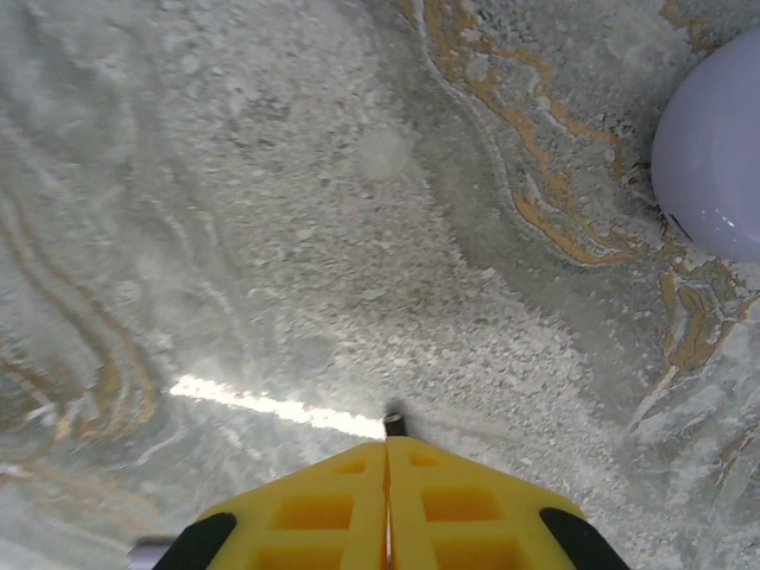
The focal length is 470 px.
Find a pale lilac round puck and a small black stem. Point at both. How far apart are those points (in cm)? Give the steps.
Pale lilac round puck: pixel (713, 143), depth ≈ 9.3 cm
Small black stem: pixel (392, 423), depth ≈ 12.9 cm
Gap in the image plane ≈ 9.3 cm
Depth gap = 12.9 − 9.3 = 3.6 cm
Total distance = √(gap in the image plane² + depth gap²) = √(9.3² + 3.6²) = 10.0 cm
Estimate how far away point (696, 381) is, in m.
0.127
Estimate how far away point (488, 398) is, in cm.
12.8
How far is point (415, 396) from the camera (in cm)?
12.8
